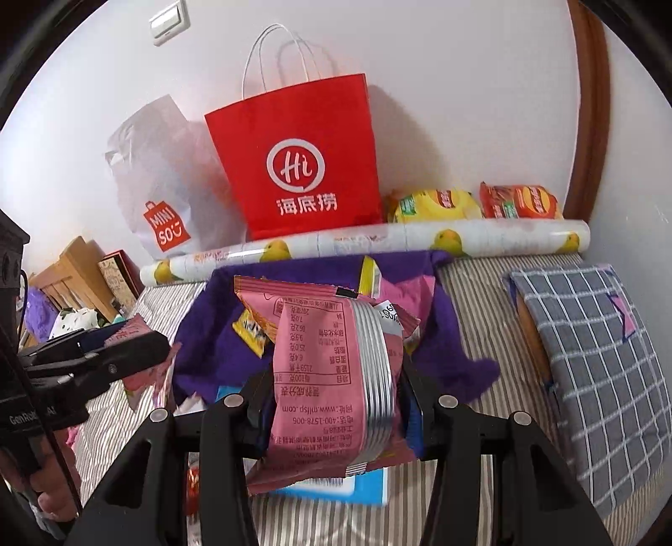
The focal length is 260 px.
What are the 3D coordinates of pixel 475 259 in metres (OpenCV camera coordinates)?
(0.210, -0.042, 0.369)

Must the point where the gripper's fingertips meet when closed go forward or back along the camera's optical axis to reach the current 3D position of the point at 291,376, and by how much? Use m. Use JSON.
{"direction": "back", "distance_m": 0.052}

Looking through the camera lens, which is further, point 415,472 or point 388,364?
point 415,472

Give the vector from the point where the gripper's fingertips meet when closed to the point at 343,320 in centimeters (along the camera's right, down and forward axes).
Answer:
(0.0, -2.5, -4.2)

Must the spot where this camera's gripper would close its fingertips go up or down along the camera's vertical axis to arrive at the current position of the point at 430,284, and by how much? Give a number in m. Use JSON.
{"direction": "up", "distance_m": 0.039}

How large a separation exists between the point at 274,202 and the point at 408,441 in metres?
0.382

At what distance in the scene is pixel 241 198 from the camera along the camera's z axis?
37.9 centimetres

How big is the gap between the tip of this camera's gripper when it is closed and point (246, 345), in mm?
223

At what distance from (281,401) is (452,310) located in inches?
9.32

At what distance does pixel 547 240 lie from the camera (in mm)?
315

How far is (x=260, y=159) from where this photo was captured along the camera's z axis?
1.074 feet

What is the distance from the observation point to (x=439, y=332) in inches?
10.37

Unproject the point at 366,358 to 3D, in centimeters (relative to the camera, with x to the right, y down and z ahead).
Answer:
(0.8, 2.4, 8.2)

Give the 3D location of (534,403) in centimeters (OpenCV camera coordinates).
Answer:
(20.5, 12.5, 19.8)

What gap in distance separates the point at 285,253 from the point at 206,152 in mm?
237

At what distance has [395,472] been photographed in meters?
0.187

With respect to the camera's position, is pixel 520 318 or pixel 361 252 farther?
pixel 361 252

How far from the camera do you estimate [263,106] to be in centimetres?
26.9

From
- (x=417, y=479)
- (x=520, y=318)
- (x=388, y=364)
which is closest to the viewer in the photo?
(x=388, y=364)

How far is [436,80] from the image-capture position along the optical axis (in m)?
0.311

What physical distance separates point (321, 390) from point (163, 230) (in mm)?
473

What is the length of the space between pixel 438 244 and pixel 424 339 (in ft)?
0.455

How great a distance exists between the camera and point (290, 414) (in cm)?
7.3

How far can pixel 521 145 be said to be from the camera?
1.184 feet

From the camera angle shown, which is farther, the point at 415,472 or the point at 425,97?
the point at 425,97

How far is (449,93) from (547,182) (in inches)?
11.55

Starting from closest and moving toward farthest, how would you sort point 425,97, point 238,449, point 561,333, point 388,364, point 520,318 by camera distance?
1. point 238,449
2. point 388,364
3. point 561,333
4. point 520,318
5. point 425,97
